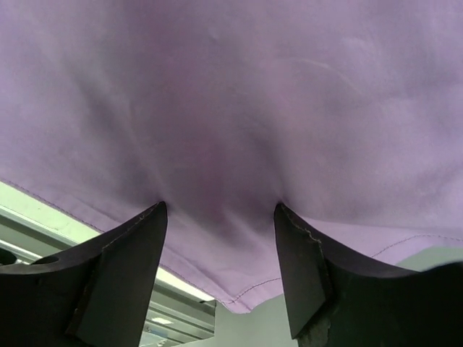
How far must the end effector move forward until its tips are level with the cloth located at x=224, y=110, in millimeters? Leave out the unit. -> 11
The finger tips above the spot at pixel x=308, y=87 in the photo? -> no
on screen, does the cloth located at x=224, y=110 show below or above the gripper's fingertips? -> above
